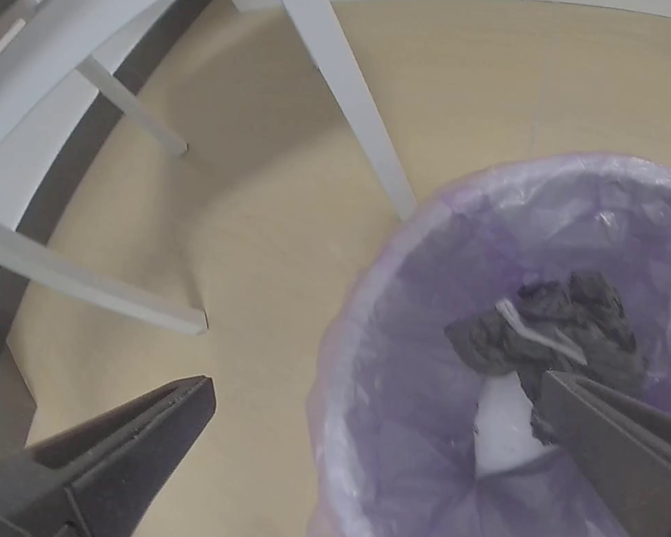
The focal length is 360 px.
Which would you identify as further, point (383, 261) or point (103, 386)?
point (103, 386)

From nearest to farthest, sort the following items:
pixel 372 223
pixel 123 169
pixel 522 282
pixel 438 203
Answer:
pixel 438 203
pixel 522 282
pixel 372 223
pixel 123 169

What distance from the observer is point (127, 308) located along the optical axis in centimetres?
39.7

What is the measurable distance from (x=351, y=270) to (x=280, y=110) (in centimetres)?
34.2

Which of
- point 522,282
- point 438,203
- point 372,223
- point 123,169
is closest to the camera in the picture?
point 438,203

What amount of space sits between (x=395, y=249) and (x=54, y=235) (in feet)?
3.234

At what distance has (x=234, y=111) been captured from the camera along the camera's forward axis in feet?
2.143

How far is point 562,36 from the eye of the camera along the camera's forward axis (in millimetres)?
422

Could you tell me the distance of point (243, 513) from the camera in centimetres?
40.1

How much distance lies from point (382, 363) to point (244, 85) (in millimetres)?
682

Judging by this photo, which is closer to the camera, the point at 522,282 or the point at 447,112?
the point at 522,282

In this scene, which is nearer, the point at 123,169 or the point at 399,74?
the point at 399,74

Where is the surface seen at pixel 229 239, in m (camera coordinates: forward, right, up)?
(0.542, -0.163, 0.041)

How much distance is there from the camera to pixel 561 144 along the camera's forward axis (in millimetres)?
381

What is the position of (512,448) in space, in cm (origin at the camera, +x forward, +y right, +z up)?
(21.8, 11.5, -12.6)

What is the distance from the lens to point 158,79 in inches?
33.49

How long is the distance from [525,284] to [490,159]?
278 millimetres

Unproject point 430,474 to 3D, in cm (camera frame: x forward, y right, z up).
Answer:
(18.5, 5.0, -11.5)

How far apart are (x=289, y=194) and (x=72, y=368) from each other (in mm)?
542

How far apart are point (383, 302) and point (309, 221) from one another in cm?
33.9

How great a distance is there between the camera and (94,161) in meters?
0.834

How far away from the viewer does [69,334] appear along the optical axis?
642 millimetres

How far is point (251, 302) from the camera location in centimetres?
49.0
